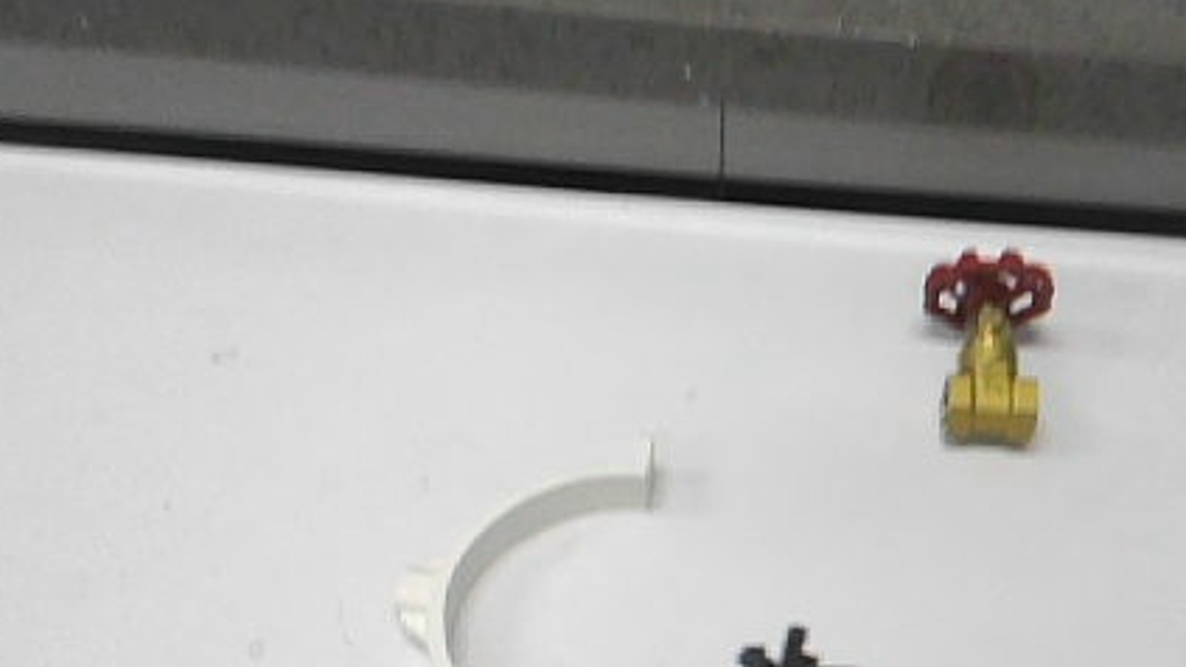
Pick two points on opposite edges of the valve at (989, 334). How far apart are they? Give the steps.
Physical size ~ 7.1 cm
Edges: (989, 262), (989, 441)
Size in the image = 441 - 262 = 179 px
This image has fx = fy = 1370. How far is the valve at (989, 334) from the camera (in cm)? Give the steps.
Distance = focal length * physical size / size in the image = 1370 * 7.1 / 179 = 54.3 cm
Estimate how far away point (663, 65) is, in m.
0.567
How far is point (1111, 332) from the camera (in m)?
0.573
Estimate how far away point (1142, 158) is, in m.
0.588
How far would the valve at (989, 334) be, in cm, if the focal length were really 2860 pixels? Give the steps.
Distance = focal length * physical size / size in the image = 2860 * 7.1 / 179 = 113.4 cm
